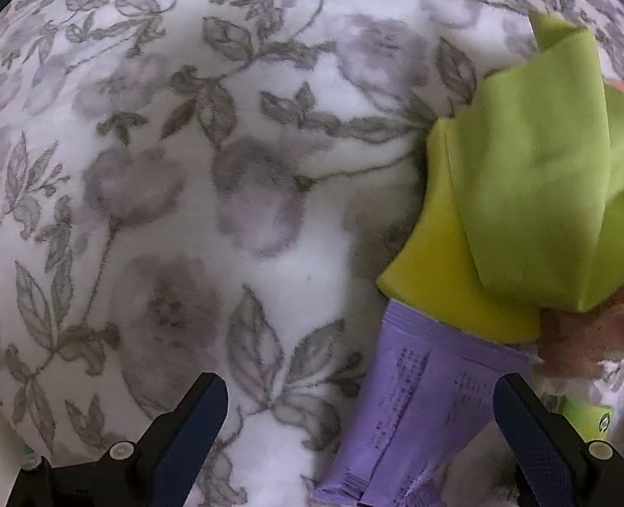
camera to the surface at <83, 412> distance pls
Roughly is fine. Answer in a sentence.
The picture puts the surface at <83, 412> at a depth of 0.15 m.
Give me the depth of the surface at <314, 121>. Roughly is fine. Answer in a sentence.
The surface at <314, 121> is at a depth of 0.18 m.
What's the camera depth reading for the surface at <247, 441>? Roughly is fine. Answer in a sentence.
From the viewpoint of this photo, the surface at <247, 441> is 0.15 m away.
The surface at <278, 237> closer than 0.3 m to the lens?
Yes.
